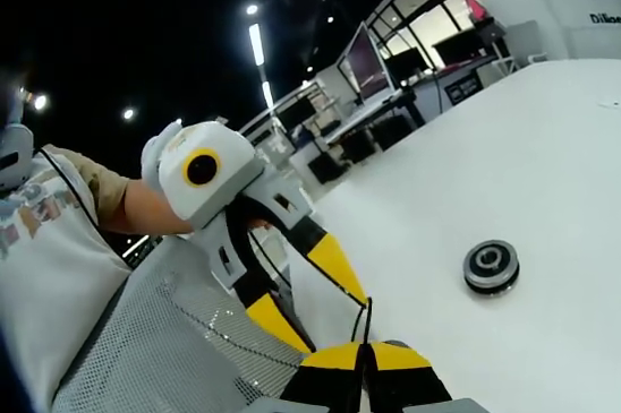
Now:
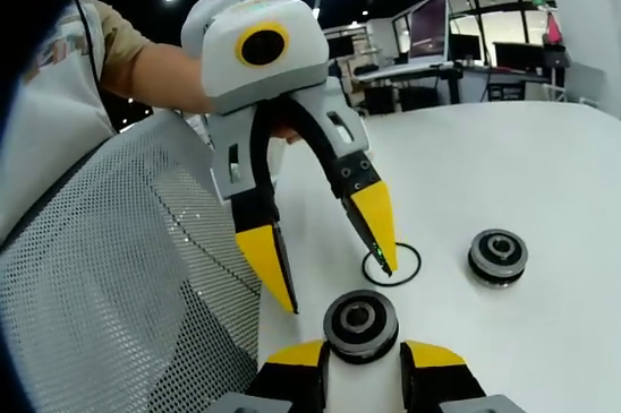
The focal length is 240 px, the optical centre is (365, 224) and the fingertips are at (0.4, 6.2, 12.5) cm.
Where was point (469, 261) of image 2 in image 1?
[466, 281]
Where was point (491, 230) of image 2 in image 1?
[477, 245]
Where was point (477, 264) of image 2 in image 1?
[472, 282]
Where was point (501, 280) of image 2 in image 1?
[498, 288]
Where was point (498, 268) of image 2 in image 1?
[491, 280]
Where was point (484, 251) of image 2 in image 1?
[475, 269]
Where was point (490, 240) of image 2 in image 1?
[477, 256]
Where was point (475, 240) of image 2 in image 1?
[465, 261]
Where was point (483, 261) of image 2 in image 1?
[476, 279]
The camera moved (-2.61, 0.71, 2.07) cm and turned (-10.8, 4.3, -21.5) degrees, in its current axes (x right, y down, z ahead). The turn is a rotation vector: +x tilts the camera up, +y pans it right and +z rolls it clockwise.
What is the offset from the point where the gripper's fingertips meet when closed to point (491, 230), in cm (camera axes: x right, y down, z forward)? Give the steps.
Match in image 1: (477, 245)
Lens distortion: too large to triangulate
Depth ~ 15.9 cm
Right of the camera ~ 9.2 cm
Down from the camera ~ 0.5 cm
Offset = (right, down, depth) - fingertips = (9.2, 0.5, 15.9) - (0.4, 6.2, 12.5) = (8.8, -5.7, 3.4) cm
Between the fingers? no
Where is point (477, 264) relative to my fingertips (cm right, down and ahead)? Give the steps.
Match in image 1: (472, 282)
Lens distortion: too large to triangulate
Depth ~ 14.3 cm
Right of the camera ~ 7.3 cm
Down from the camera ~ 2.6 cm
Offset = (right, down, depth) - fingertips = (7.3, 2.6, 14.3) - (0.4, 6.2, 12.5) = (6.9, -3.6, 1.8) cm
Between the fingers? no
